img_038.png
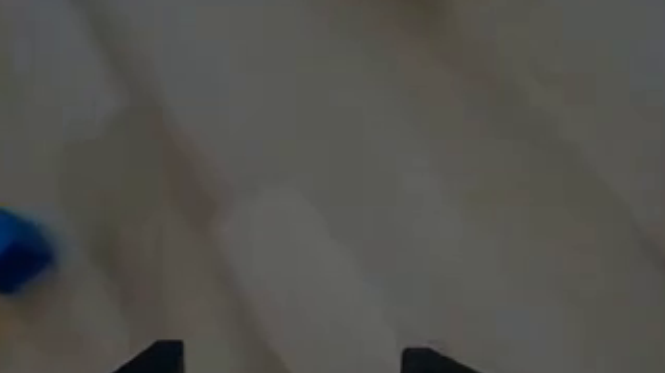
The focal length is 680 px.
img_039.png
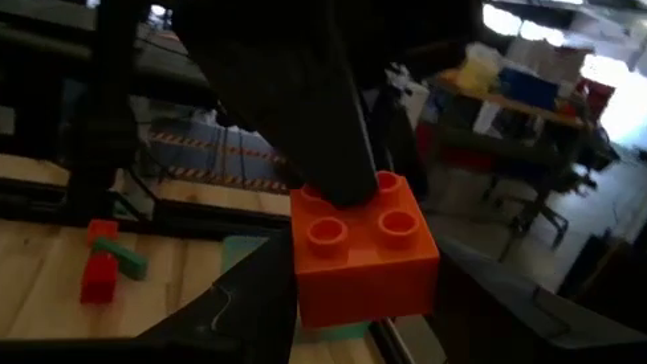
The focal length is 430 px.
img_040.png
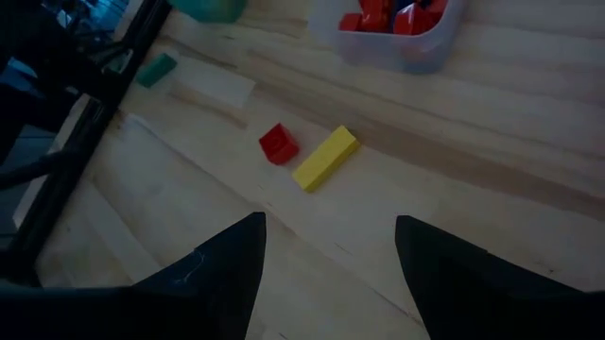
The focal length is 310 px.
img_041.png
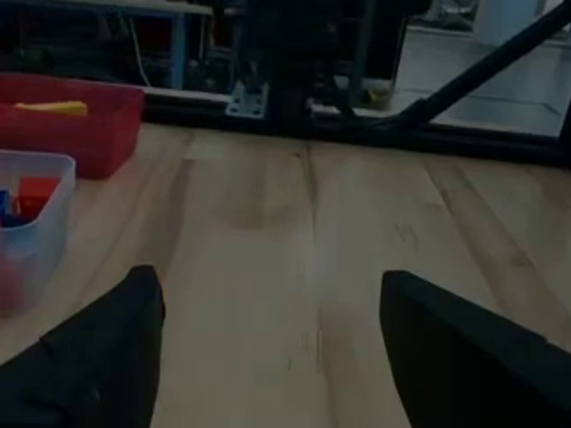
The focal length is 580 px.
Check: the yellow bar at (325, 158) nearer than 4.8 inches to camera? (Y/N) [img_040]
N
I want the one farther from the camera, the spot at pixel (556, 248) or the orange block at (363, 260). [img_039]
the spot at pixel (556, 248)
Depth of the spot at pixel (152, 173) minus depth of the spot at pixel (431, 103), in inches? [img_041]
-6.3 inches
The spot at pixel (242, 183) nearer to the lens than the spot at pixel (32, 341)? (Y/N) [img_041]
N
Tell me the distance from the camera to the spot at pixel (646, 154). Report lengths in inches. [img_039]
137.6 inches
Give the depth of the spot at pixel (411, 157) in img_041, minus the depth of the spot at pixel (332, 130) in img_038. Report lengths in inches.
17.3 inches
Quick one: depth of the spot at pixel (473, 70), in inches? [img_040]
10.7 inches
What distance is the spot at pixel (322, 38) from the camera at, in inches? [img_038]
12.1 inches
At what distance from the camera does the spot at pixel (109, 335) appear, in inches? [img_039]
16.8 inches
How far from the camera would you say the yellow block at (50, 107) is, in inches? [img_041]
22.4 inches
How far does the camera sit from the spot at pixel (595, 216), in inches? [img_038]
10.2 inches
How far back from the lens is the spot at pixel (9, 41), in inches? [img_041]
116.2 inches
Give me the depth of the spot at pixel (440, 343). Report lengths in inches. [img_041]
3.4 inches
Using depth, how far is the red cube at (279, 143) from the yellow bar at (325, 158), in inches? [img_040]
2.2 inches
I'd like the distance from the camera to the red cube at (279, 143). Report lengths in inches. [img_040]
13.0 inches
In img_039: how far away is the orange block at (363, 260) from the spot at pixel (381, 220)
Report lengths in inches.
0.4 inches
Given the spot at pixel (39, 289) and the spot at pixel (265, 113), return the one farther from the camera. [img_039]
the spot at pixel (39, 289)
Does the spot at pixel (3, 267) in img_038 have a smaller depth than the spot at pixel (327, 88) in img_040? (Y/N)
Y
